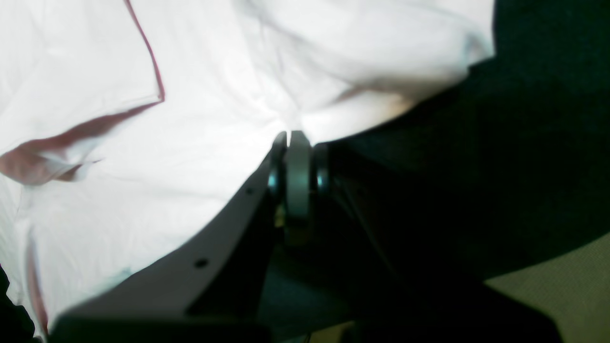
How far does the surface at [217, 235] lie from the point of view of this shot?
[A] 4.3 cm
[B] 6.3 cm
B
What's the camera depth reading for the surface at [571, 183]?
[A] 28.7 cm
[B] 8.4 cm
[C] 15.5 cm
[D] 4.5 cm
B
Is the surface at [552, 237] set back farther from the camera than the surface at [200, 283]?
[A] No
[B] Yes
B
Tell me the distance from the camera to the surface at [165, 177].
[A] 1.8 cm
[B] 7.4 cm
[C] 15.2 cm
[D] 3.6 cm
C
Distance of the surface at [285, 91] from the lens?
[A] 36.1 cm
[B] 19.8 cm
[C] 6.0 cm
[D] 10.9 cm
D
